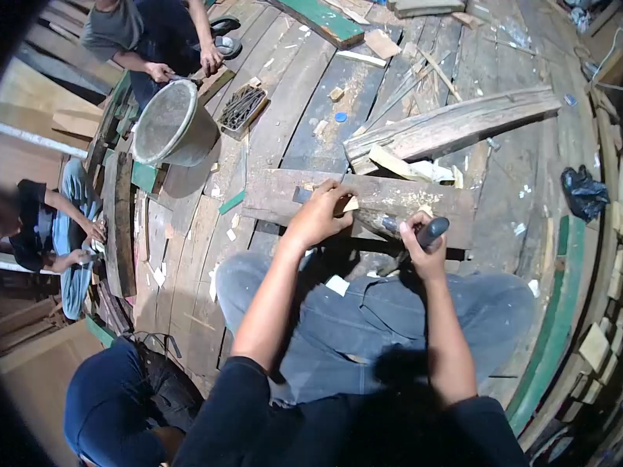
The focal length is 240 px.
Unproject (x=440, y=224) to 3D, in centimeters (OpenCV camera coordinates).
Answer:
(16.2, -1.1, 27.1)

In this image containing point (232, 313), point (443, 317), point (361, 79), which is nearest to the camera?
point (443, 317)

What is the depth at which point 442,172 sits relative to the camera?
56.0 centimetres

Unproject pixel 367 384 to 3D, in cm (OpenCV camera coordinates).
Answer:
(9.8, 28.5, 37.5)

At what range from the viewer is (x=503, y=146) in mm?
511

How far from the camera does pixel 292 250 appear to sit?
36.3 cm

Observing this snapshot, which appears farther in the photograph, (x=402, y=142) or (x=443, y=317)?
(x=402, y=142)

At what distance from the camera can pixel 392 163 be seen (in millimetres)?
533

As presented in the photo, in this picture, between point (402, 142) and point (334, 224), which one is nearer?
point (334, 224)

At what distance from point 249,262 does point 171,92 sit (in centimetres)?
67.8

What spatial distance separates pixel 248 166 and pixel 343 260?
0.403 meters

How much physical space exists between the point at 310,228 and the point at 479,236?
1.606ft

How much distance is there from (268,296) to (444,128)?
589 mm

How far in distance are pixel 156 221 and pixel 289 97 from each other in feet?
2.241

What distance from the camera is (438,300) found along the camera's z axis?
331 mm

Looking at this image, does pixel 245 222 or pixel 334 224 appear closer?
pixel 334 224

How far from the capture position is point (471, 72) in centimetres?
55.4

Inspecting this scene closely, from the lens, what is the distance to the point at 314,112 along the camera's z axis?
66.6 centimetres

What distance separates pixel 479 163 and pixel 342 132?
1.374 feet

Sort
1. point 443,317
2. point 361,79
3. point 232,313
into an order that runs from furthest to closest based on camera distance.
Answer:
point 361,79 > point 232,313 > point 443,317

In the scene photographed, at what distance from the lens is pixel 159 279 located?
789mm

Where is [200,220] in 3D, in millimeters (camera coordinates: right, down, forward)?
(-373, -42, 738)

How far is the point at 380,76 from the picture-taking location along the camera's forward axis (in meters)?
0.625
